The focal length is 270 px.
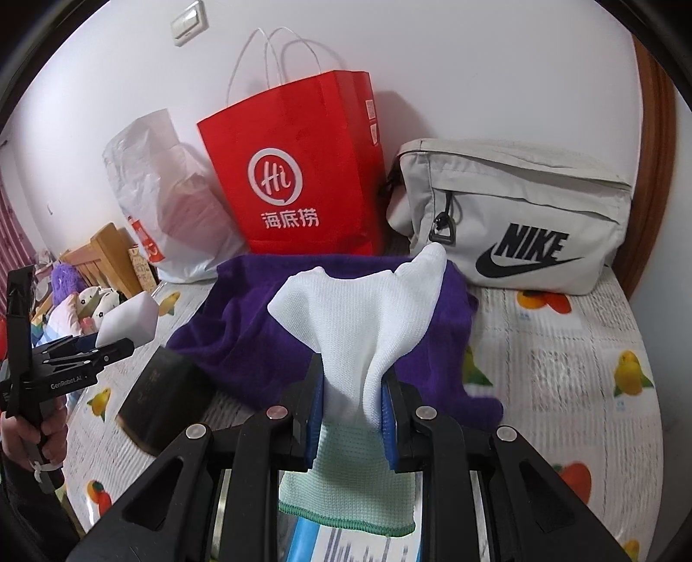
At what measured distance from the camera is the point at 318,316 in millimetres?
114

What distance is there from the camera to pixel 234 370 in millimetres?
286

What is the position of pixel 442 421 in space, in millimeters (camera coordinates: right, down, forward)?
(27, 38, 71)

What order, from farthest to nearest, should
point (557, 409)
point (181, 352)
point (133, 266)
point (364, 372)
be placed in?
point (133, 266), point (181, 352), point (557, 409), point (364, 372)

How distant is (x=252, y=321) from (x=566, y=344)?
0.399m

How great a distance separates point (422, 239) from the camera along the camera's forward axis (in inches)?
12.58

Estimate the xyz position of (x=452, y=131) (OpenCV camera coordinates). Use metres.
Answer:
(0.151, -0.243, 0.323)

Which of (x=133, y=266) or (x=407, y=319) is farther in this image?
(x=133, y=266)

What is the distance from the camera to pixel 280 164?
0.302 metres

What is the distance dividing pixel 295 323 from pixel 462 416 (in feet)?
0.507

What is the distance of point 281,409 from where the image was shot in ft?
0.250

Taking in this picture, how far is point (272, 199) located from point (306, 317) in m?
0.283

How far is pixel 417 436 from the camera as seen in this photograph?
0.070 m

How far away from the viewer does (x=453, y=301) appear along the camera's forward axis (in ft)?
0.877

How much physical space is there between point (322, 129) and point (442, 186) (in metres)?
0.152

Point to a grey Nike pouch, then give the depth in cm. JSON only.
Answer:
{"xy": [518, 216], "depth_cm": 24.6}

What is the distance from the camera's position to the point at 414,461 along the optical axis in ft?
0.207

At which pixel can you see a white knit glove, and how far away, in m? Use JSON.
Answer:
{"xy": [368, 312], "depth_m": 0.110}

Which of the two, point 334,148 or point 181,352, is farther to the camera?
point 181,352
